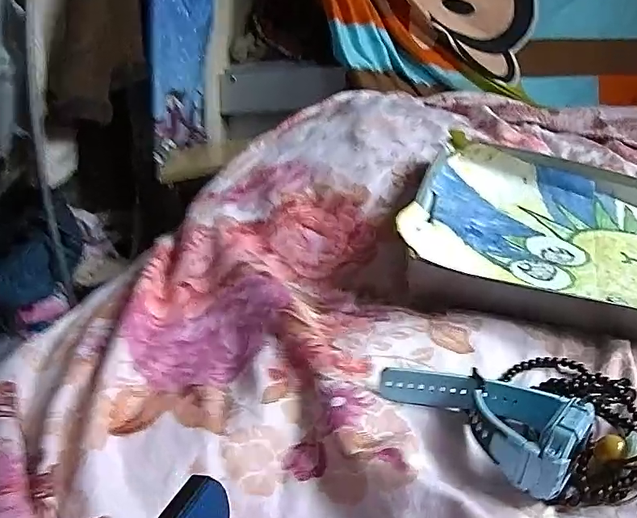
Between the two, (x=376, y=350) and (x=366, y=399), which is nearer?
(x=366, y=399)

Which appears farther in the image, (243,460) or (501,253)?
(501,253)

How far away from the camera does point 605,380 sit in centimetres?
23.8

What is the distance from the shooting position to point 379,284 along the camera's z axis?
14.71 inches

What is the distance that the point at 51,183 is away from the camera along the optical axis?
90.4 centimetres

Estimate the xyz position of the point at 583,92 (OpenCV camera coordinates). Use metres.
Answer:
(0.866, -0.612, 1.476)

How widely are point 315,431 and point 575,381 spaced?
0.14m

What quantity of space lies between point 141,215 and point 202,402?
1071 millimetres

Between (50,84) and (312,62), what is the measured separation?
29.82 inches

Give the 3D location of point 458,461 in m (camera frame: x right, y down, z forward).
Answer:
(0.065, 0.096, 0.217)

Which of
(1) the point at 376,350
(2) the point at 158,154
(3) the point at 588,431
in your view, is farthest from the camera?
(2) the point at 158,154

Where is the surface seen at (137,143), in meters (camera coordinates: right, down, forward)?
(-0.434, -0.279, 1.103)

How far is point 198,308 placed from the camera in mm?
360

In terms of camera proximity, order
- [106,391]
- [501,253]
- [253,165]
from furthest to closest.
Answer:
[253,165] > [501,253] > [106,391]

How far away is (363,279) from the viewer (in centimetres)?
38.4

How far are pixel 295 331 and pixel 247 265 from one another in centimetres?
11.5

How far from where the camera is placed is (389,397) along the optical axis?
25.4 centimetres

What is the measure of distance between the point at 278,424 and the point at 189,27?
1.09 metres

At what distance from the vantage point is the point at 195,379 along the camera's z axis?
0.884ft

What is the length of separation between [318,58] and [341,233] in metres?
1.06

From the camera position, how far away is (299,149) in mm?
626

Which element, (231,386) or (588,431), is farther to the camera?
(231,386)

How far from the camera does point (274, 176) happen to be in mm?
554
